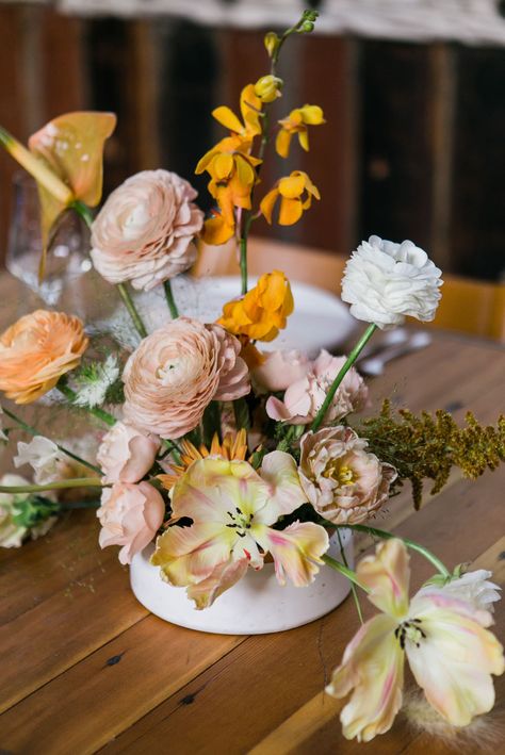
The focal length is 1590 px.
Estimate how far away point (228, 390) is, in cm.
119.5
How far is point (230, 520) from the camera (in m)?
1.160
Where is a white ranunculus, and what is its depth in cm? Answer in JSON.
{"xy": [391, 282], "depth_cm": 112.2}
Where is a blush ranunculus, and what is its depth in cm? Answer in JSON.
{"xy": [182, 376], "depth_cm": 114.8}
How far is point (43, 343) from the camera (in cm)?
122.6
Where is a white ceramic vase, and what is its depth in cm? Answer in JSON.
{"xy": [245, 596], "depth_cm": 123.3}
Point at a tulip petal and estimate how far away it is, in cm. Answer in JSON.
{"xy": [370, 679], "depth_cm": 107.7}
